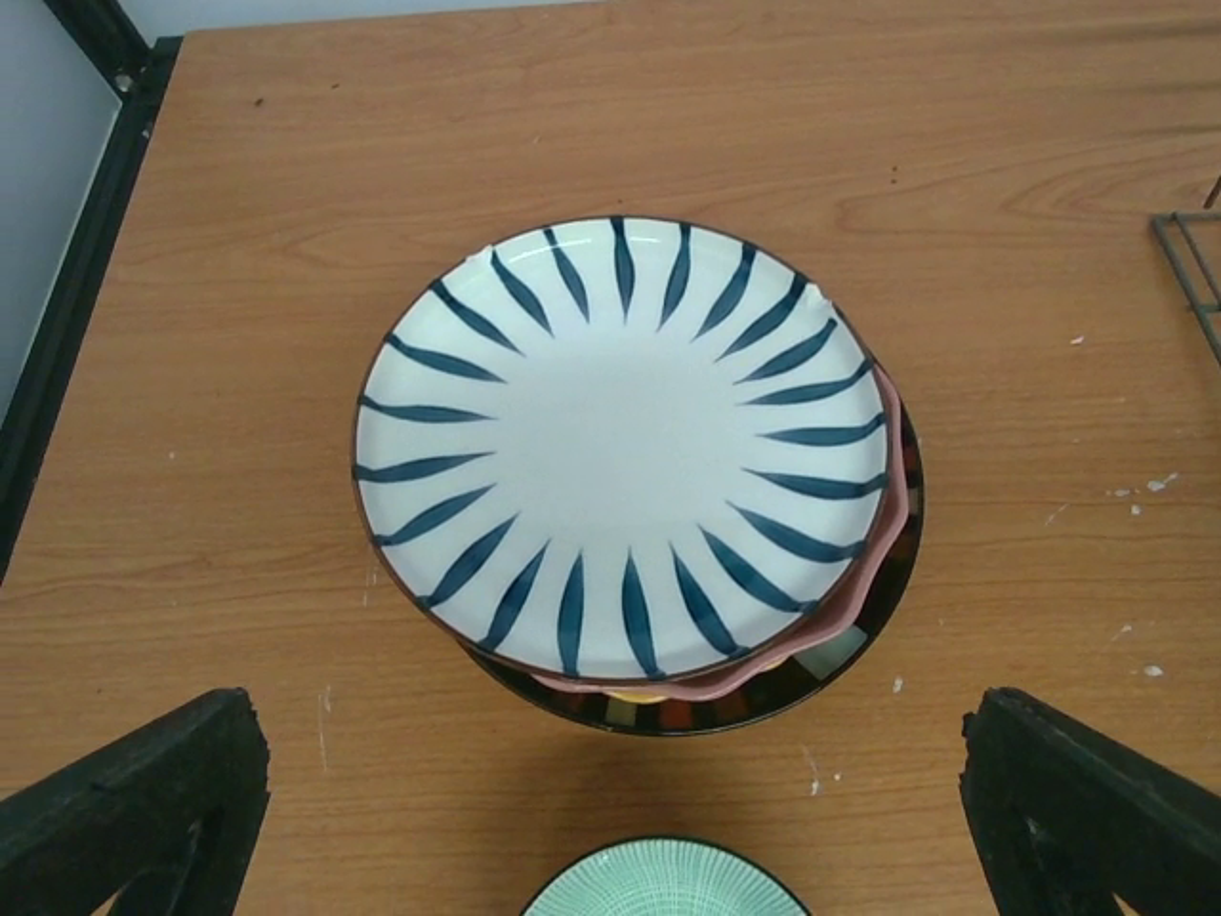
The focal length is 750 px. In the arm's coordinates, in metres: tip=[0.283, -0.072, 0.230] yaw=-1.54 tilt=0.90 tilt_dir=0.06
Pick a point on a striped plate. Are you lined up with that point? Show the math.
Striped plate: at (620, 466)
Spot straight below the gripper: (638, 799)
Offset right in the image ≈ -0.003 m
Offset up in the image ≈ 0.115 m
Image right, in the arm's axes = (cos(yaw), sin(yaw)) = (cos(-1.54), sin(-1.54)) = (0.031, -1.000)
Image up, in the arm's axes = (-sin(yaw), cos(yaw)) = (1.000, 0.031)
Move = offset right * image right + offset up * image up = -0.003 * (0.031, -1.000) + 0.115 * (1.000, 0.031) = (0.115, 0.007) m
Goal = tip + move = (0.283, -0.072) + (0.115, 0.007) = (0.398, -0.065) m
Length of the move = sqrt(0.115^2 + 0.007^2) = 0.115 m
Lined up (within 0.02 m)? 0.115 >= 0.02, so no
